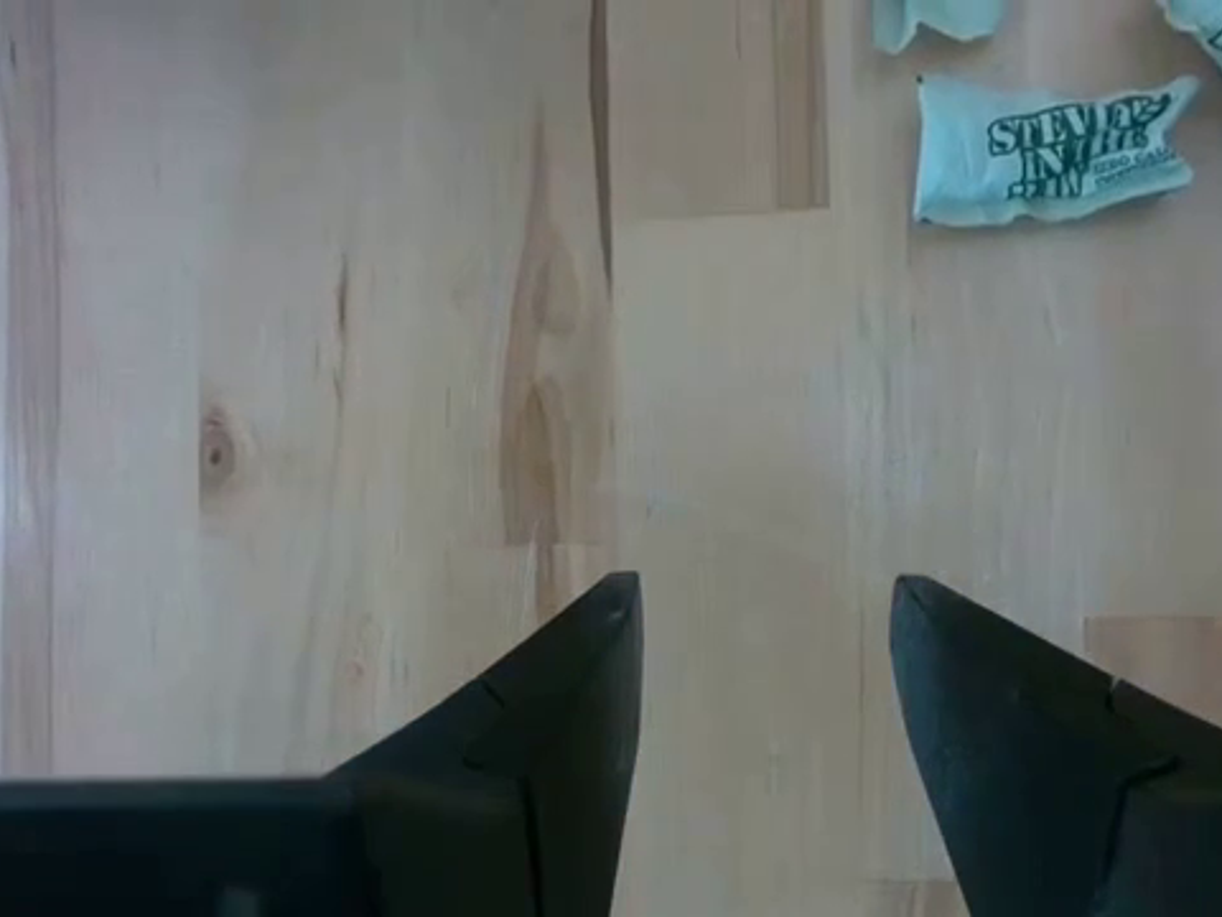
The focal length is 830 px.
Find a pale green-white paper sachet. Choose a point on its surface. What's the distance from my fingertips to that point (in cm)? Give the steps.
Where the fingertips would meet: pixel (771, 611), depth ≈ 11.0 cm
Pale green-white paper sachet: pixel (1029, 154), depth ≈ 14.7 cm
Forward = object depth - fingertip depth = 14.7 - 11.0 = 3.7 cm
Right of the fingertips ≈ 5.0 cm
Down from the fingertips ≈ -7.5 cm
Straight-line distance = sqrt(forward^2 + right^2 + down^2) = sqrt(3.7^2 + 5.0^2 + (-7.5)^2) = 9.7 cm
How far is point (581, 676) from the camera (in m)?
0.075
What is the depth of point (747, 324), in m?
0.161
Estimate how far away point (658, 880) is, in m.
0.157
